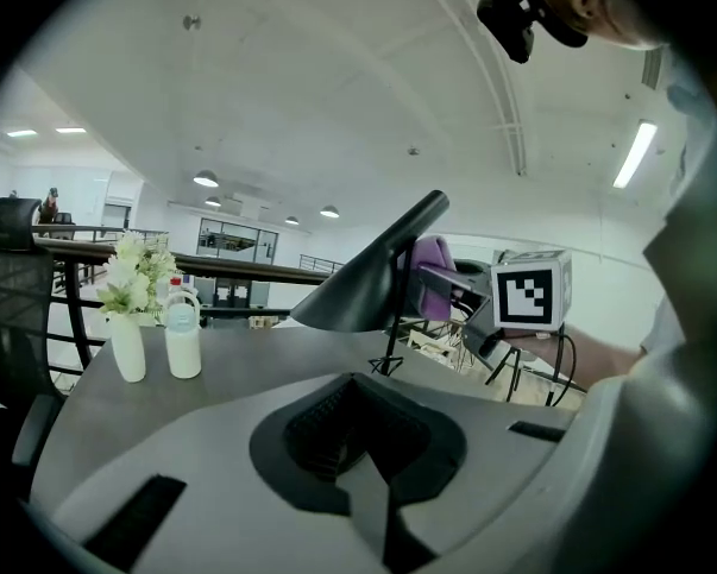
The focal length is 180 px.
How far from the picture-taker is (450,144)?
7.815 feet

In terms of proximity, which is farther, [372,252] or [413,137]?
[413,137]

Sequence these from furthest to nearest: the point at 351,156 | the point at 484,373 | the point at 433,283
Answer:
the point at 351,156 → the point at 484,373 → the point at 433,283

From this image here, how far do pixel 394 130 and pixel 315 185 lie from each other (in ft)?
8.709

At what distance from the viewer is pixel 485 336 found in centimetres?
18.6

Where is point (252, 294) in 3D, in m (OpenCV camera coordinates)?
(-3.960, 0.285, 6.105)

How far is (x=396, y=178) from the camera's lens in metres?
3.705

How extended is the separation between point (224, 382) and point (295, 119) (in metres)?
3.548

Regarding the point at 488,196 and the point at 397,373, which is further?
the point at 488,196

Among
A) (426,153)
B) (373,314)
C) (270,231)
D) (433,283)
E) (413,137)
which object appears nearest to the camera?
(373,314)

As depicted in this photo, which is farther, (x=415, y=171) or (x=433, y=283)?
(x=415, y=171)

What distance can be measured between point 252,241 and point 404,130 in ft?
19.528

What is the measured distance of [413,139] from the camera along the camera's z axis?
2471 millimetres

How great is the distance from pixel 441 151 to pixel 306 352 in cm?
375.7

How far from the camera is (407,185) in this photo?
3.845 meters

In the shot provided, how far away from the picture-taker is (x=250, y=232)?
18.929ft

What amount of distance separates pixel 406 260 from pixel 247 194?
6.323 meters

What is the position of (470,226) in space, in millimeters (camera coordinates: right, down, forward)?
(2158, -1155, 3042)

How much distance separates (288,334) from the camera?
28.57 inches

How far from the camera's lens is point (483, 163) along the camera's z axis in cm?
259.2

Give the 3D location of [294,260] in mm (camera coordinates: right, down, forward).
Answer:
(-2553, -1040, 6818)

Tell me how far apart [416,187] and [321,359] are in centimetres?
436.4

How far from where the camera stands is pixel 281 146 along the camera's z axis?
2.814m
